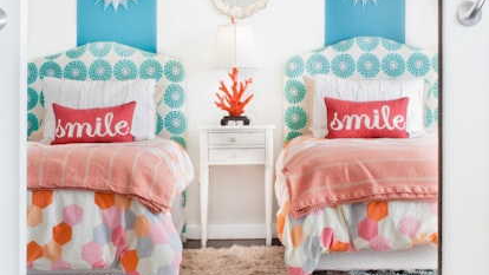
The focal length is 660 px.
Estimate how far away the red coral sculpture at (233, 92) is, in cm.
439.8
